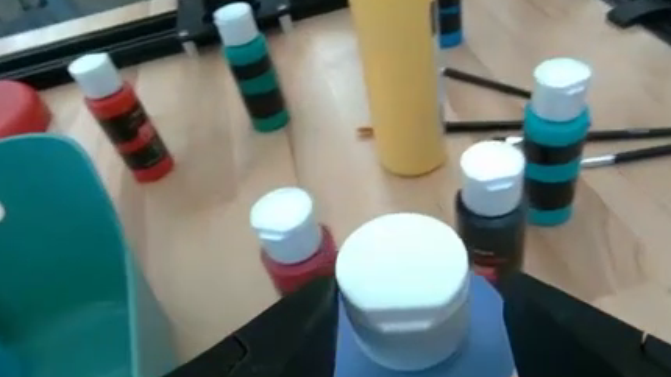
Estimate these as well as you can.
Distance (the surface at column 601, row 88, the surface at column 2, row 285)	430 mm
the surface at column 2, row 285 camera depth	296 mm
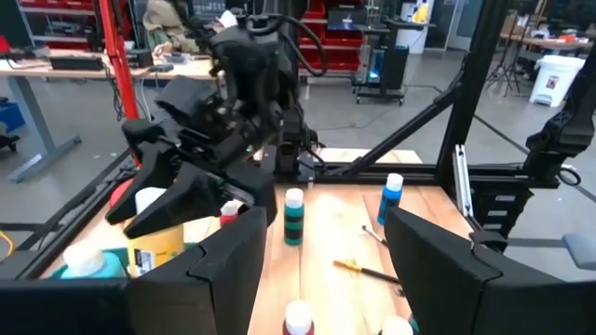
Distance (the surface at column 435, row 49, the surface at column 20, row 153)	5414 mm
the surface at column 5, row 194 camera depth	1976 mm
